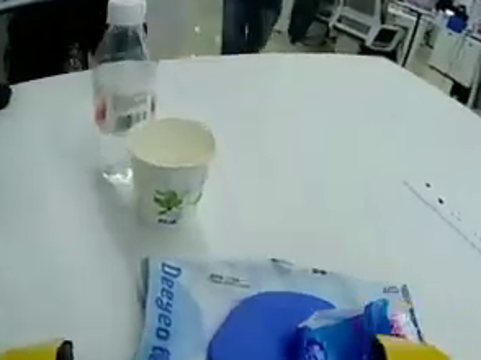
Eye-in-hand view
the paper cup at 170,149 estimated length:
9 centimeters
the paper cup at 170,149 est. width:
6 centimeters
